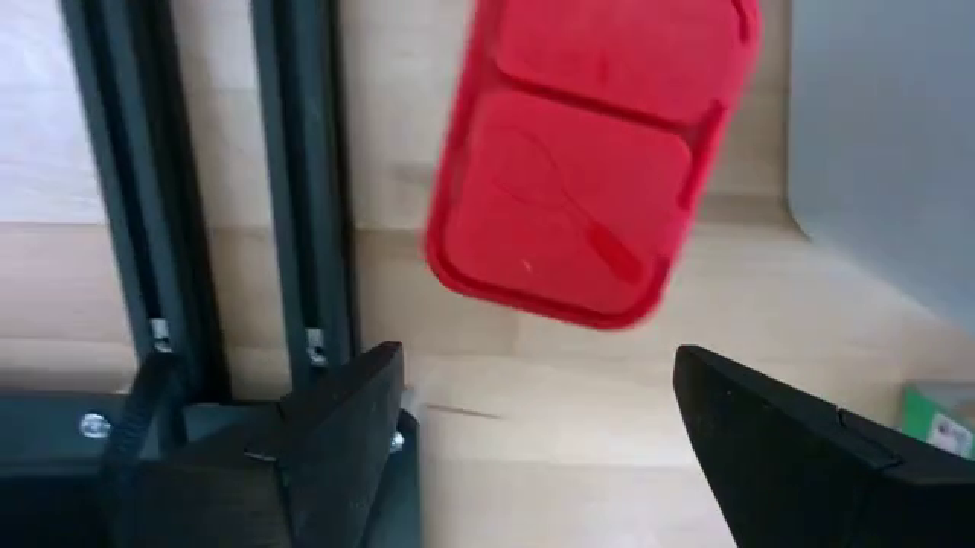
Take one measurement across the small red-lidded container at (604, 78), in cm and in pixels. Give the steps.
Actual size ~ 4.6 cm
Edges: (454, 112), (708, 171)
Size in pixels = sqrt((708 - 454)**2 + (171 - 112)**2) = 261 px
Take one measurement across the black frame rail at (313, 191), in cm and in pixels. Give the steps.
Actual size ~ 2.3 cm
Edges: (271, 194), (345, 189)
Size in pixels = sqrt((345 - 271)**2 + (194 - 189)**2) = 74 px
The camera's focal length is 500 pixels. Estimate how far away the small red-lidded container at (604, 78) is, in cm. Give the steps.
Distance from the camera = focal length * actual size / size in pixels = 500 * 4.6 / 261 = 8.8 cm
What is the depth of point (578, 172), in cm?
8.8
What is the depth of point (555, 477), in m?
0.202
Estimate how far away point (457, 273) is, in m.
0.095
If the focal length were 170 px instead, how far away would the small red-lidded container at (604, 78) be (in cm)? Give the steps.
Distance from the camera = focal length * actual size / size in pixels = 170 * 4.6 / 261 = 3.0 cm
